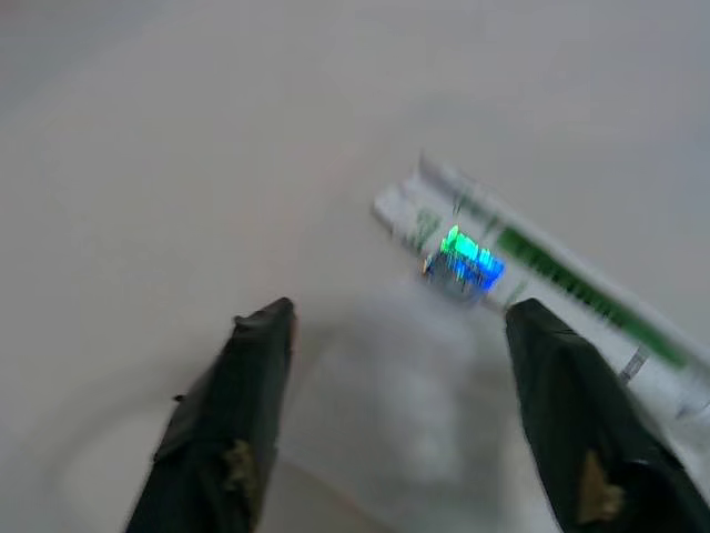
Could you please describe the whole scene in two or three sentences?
Two dark gripper fingers reach in from the bottom over a pale, plain surface. A long white item with green markings lies towards the right, with a small shiny patch of bright green and blue beside it. The picture is rather blurry, and a pale, indistinct area can be seen between the fingers.
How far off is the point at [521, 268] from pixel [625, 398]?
9.2 centimeters or so.
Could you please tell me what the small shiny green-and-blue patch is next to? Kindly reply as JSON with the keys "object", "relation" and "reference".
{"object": "small shiny green-and-blue patch", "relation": "next to", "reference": "long white packet with green markings"}
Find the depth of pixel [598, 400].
Pixel [598, 400] sits about 6.9 centimeters away.
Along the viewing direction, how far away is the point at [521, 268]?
Somewhere near 15.7 centimeters.
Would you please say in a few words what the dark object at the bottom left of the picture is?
A black gripper finger
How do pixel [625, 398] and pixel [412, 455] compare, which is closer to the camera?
Going with pixel [625, 398].
